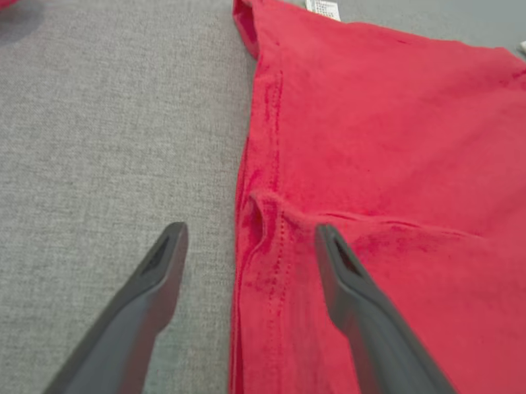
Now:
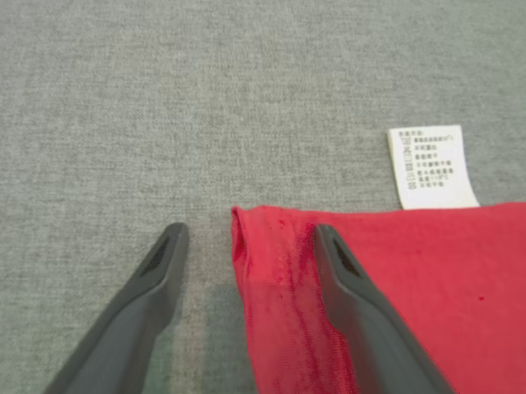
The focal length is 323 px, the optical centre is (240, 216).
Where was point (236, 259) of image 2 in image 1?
[234, 16]
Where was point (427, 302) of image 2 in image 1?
[316, 44]
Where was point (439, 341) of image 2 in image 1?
[321, 53]
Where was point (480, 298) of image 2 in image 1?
[341, 49]
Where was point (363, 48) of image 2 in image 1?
out of view
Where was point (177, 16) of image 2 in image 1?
out of view
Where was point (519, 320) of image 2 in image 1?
[357, 58]
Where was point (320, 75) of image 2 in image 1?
out of view
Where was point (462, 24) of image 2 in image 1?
out of view
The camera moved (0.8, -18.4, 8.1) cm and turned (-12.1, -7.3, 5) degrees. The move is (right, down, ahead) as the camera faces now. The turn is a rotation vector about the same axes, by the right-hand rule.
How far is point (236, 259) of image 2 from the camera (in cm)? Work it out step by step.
Same point in image 1: (234, 16)
Lens distortion: small
Without the rotation = (234, 16) rotated by (12.1, 7.3, -5) degrees = (254, -95)
Shift in y = -95 - 259 = -354 px
Pixels from centre = -95 - 216 = -311 px
Depth = (focal length * move down - pixels from centre * move ahead) / shift = (323 * (-18.4) - (-311) * 8.1) / (-354) = (-5943.2 - (-2519.1)) / (-354) = -3424.1 / (-354) = 9.7 cm
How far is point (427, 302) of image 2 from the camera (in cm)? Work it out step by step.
Same point in image 1: (316, 44)
Lens distortion: small
Without the rotation = (316, 44) rotated by (12.1, 7.3, -5) degrees = (355, -76)
Shift in y = -76 - 302 = -378 px
Pixels from centre = -76 - 216 = -292 px
Depth = (focal length * move down - pixels from centre * move ahead) / shift = (323 * (-18.4) - (-292) * 8.1) / (-378) = (-5943.2 - (-2365.2)) / (-378) = -3578 / (-378) = 9.5 cm
